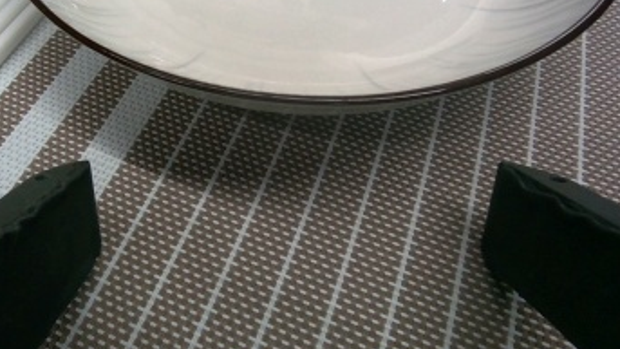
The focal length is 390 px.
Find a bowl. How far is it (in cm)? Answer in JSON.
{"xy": [320, 24], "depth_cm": 12.0}
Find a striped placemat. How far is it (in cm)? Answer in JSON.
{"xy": [293, 223], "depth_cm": 9.7}
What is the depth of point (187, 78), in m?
0.077
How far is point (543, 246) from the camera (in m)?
0.069
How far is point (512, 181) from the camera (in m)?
0.074
